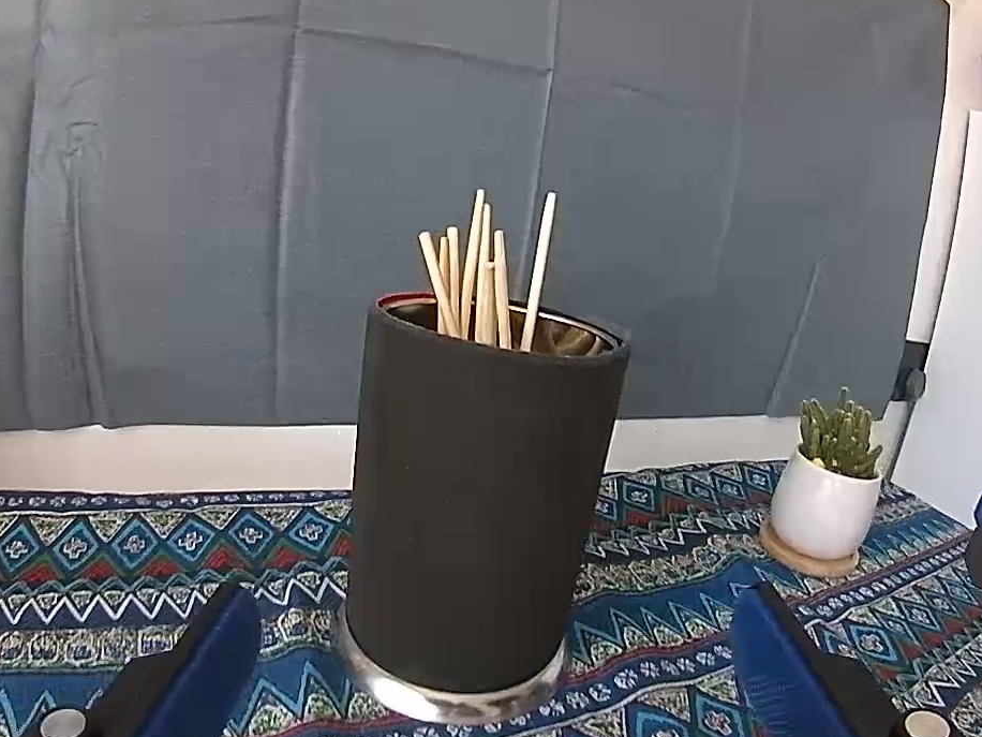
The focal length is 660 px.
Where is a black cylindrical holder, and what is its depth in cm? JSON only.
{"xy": [479, 446], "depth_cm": 23.2}
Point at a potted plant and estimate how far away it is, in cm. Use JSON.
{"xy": [830, 485], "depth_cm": 40.8}
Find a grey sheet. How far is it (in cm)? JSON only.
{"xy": [217, 6], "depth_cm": 37.8}
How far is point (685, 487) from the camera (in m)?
0.537
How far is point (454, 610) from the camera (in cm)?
25.7
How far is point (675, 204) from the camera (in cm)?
57.2
